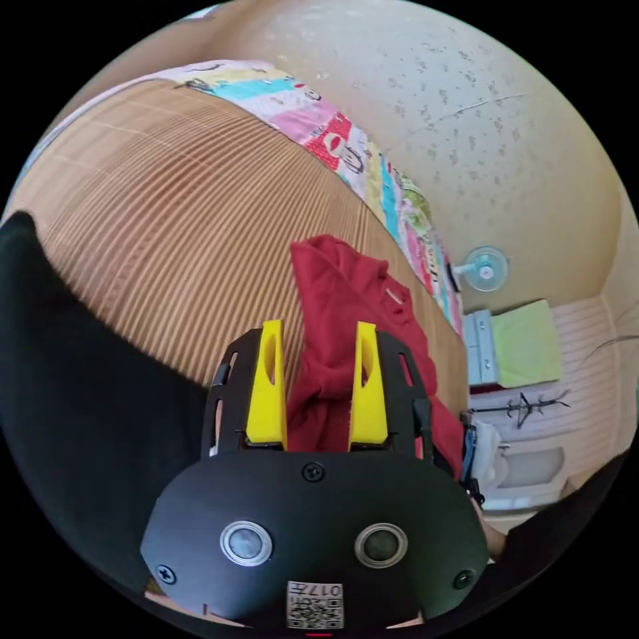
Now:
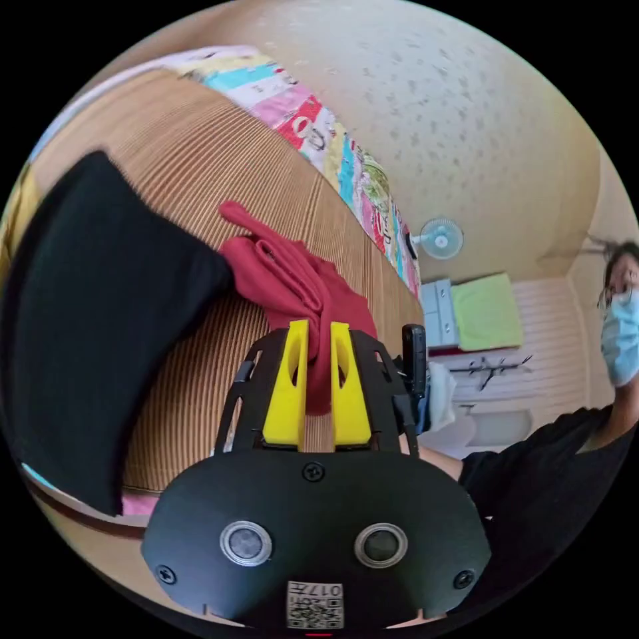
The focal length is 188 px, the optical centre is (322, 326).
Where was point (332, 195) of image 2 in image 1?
[378, 228]
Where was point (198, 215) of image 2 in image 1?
[178, 283]
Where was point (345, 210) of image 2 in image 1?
[393, 247]
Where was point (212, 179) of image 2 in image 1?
[205, 214]
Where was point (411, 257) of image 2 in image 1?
[454, 291]
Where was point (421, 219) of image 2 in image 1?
[464, 248]
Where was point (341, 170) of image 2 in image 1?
[383, 197]
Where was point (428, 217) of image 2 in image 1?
[470, 244]
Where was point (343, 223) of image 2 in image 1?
[393, 267]
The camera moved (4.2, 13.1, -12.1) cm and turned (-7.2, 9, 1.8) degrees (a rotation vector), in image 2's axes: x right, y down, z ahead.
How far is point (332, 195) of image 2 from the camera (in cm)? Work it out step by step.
In image 1: (378, 228)
Lens distortion: too large to triangulate
Estimated depth ≈ 57.9 cm
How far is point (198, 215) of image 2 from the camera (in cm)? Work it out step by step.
In image 1: (178, 283)
Lens distortion: too large to triangulate
Estimated depth ≈ 24.2 cm
